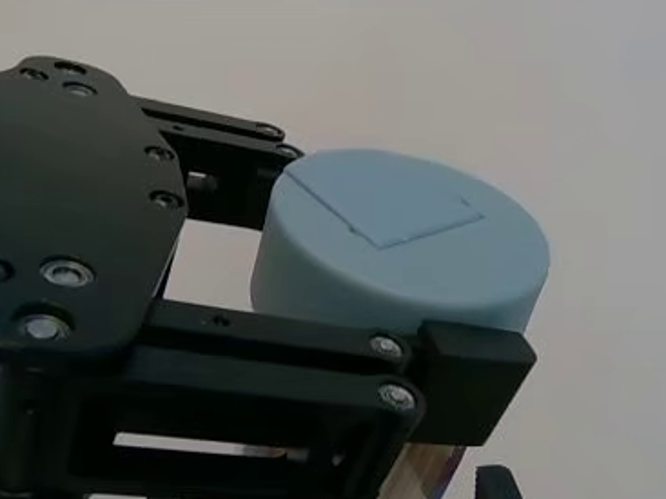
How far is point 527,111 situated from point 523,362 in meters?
0.362

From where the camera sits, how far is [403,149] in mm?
447

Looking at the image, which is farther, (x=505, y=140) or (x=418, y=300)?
(x=505, y=140)

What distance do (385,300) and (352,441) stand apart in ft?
0.052

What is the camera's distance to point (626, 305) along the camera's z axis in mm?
387

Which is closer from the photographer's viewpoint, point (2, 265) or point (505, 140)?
point (2, 265)

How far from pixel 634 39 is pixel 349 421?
383mm

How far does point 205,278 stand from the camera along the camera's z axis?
0.497 m

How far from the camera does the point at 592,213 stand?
0.398 metres

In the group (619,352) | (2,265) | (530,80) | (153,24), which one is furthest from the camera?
(153,24)

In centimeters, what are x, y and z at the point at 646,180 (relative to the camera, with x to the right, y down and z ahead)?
(16.9, -3.7, 38.8)

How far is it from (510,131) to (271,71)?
0.558 feet

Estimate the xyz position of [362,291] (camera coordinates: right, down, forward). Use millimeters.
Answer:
(3, 5, 78)

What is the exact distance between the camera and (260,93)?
492 millimetres

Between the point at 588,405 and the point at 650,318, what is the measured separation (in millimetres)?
57

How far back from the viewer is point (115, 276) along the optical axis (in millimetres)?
71

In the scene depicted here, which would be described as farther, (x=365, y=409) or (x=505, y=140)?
(x=505, y=140)

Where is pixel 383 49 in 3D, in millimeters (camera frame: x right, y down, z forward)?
(32, -127, 457)

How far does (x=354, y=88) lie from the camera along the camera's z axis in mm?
464

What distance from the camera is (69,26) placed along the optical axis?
1.868ft

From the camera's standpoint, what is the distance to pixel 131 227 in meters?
0.079

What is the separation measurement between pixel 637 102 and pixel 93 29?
402 millimetres

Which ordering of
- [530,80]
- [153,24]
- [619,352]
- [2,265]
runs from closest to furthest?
[2,265], [619,352], [530,80], [153,24]
